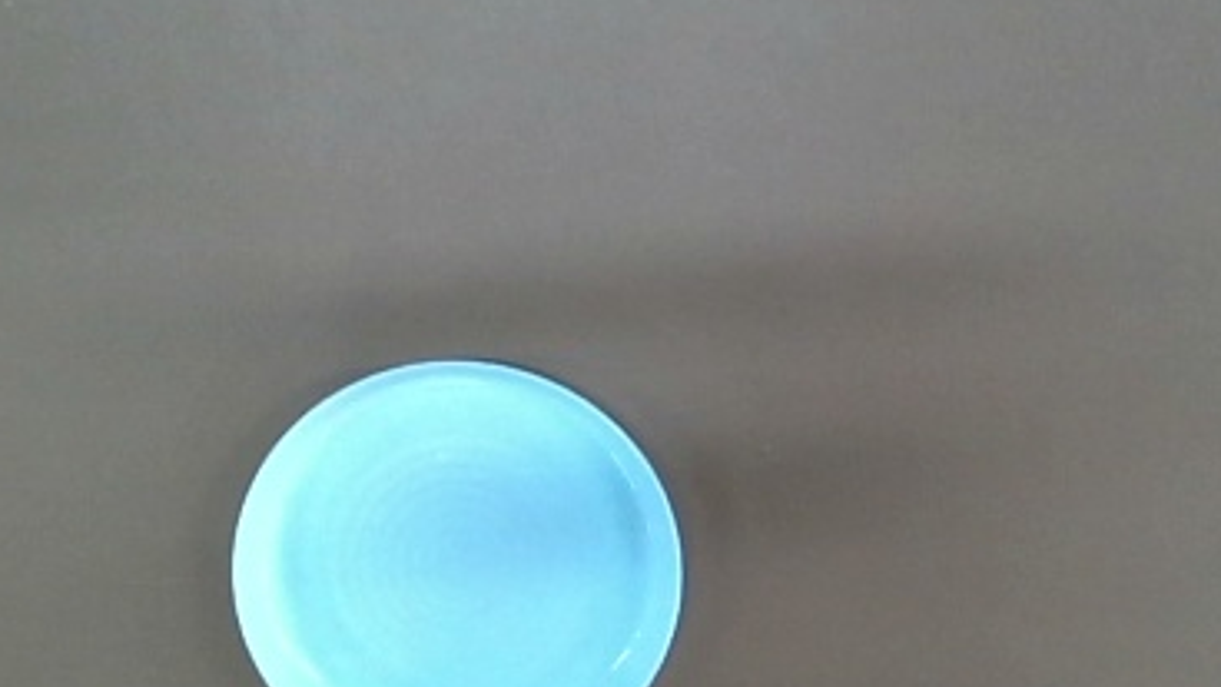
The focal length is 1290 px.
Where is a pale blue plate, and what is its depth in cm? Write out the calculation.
Location: (456, 555)
Endpoints: (233, 572), (681, 572)
Span in the image = 681 - 233 = 448 px
Physical span ≈ 18.6 cm
Depth = focal length · physical span / span in the image = 1290 · 18.6 / 448 = 53.6 cm
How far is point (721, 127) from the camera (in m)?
0.516
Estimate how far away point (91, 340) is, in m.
0.526
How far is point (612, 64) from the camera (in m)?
0.510
